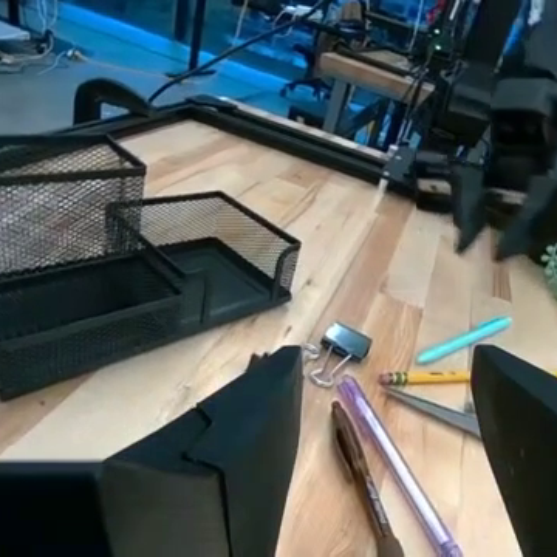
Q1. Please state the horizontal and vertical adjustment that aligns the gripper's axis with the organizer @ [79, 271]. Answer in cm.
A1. Shift 18.1 cm to the left and 4.6 cm down.

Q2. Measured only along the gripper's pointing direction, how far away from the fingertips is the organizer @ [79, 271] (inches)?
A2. 8.1 in along the approach axis.

